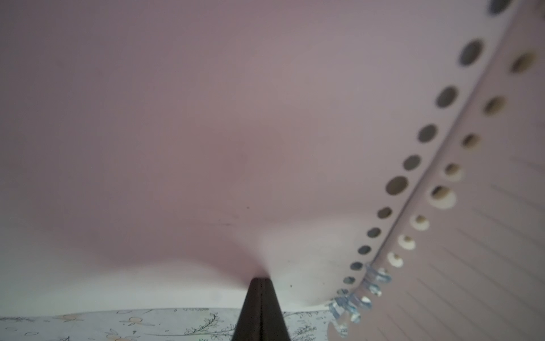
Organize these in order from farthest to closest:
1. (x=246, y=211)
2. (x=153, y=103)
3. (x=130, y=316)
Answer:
(x=130, y=316) > (x=246, y=211) > (x=153, y=103)

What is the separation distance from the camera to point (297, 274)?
10.1cm

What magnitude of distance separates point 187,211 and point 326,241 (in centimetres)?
6.4

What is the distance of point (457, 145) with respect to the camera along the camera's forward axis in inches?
2.40

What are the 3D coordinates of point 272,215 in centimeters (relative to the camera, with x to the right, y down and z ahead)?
(0.3, 1.5, 7.9)

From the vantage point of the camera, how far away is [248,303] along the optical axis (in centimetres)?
7.6

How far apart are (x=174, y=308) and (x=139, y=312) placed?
2.3cm

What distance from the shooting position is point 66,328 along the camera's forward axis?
4.94 inches

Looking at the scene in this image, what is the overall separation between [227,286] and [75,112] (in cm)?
9.4

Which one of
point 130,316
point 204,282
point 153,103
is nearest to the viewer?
point 153,103

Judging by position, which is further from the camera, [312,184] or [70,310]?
[70,310]

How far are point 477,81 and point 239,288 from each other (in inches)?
4.80

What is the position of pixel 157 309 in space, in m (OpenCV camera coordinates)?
(-0.066, 0.075, 0.116)

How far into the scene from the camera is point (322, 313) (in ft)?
0.42

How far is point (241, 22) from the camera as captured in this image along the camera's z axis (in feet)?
0.15

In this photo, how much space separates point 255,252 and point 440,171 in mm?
79

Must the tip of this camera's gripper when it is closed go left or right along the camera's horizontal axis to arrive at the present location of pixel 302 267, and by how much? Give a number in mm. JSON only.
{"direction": "right", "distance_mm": 19}

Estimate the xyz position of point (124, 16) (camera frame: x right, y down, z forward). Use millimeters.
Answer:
(-33, -35, 44)

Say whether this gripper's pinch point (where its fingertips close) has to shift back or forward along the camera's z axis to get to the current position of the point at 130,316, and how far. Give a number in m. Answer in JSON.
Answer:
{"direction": "forward", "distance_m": 0.025}

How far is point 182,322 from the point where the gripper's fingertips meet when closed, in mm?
76

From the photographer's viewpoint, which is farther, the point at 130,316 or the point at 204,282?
the point at 130,316

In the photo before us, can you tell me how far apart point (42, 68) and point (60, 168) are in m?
0.03

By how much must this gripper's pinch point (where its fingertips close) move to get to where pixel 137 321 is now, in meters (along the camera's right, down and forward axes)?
(-0.084, 0.038, 0.029)

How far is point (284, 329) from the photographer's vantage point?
0.06 metres

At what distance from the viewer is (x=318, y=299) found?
11.8cm

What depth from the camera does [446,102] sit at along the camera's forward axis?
2.19 inches

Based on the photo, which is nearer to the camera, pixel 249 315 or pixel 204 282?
pixel 249 315
